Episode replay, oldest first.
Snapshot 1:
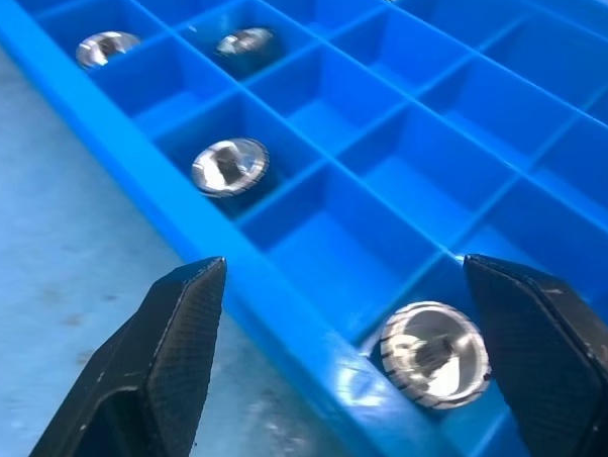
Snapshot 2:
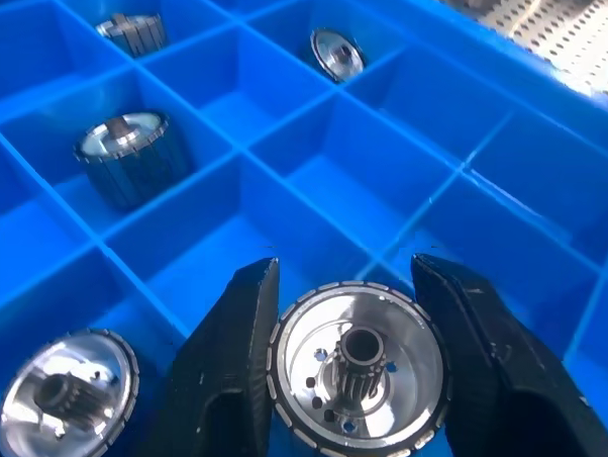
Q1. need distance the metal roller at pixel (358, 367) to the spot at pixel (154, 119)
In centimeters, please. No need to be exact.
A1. Somewhere around 11 centimeters.

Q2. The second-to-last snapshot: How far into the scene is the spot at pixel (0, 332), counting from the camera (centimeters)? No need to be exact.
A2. Around 16 centimeters.

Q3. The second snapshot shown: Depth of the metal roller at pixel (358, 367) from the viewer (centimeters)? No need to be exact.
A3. 8 centimeters or so.

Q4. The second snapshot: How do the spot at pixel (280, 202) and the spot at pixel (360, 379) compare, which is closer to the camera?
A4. The closer one is the spot at pixel (360, 379).

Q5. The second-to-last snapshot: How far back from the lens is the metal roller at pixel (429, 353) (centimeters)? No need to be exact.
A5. Close to 13 centimeters.

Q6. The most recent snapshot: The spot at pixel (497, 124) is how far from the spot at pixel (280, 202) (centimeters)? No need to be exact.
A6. It comes to 10 centimeters.

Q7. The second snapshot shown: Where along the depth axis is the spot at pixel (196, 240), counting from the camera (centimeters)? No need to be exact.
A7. Approximately 14 centimeters.

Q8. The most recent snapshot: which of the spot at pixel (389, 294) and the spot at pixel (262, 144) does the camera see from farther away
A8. Looks like the spot at pixel (262, 144).

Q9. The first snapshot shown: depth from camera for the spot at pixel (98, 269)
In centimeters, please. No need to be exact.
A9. Approximately 17 centimeters.

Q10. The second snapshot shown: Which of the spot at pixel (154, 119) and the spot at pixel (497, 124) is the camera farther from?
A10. The spot at pixel (497, 124) is the more distant one.

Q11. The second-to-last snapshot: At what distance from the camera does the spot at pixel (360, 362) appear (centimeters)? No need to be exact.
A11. I'd say 10 centimeters.

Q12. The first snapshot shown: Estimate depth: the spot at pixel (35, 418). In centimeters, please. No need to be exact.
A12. Roughly 14 centimeters.

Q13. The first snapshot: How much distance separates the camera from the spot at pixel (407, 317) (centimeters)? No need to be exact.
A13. Close to 13 centimeters.

